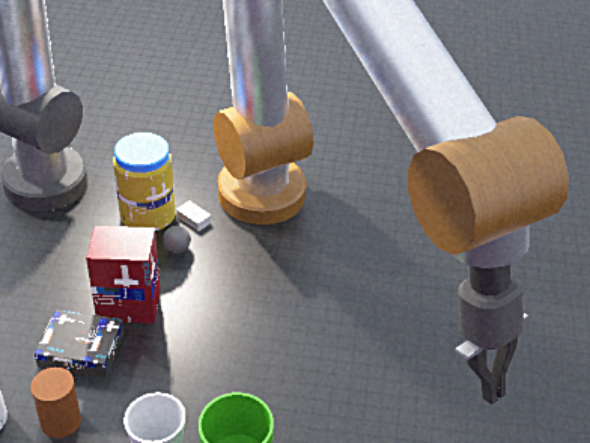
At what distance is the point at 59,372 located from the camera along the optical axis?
3.531 ft

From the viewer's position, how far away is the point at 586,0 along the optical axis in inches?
76.10

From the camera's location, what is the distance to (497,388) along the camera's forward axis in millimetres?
993

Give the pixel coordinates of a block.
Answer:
(193, 216)

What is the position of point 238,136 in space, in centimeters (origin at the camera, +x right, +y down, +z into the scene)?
(-7.8, -12.0, 127.6)

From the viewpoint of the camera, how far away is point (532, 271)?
1328 millimetres

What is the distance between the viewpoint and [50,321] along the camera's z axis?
3.908ft

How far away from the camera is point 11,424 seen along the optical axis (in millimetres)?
1111

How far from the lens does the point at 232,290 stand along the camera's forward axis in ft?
4.202

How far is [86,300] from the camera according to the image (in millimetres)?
1257

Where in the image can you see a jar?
[145,181]
